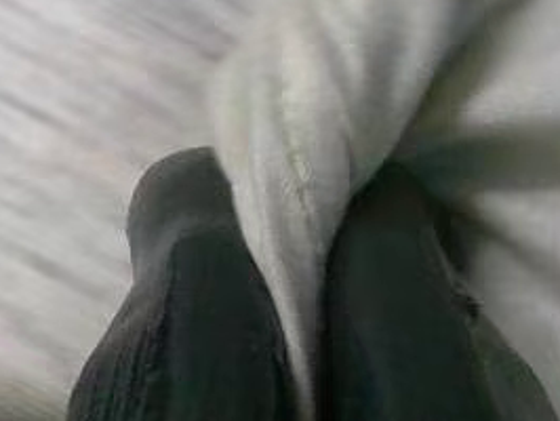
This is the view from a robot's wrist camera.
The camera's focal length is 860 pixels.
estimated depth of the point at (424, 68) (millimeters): 80
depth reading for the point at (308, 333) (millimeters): 66
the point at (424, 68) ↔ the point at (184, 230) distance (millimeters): 29
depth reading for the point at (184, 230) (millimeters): 67
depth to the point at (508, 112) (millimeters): 84
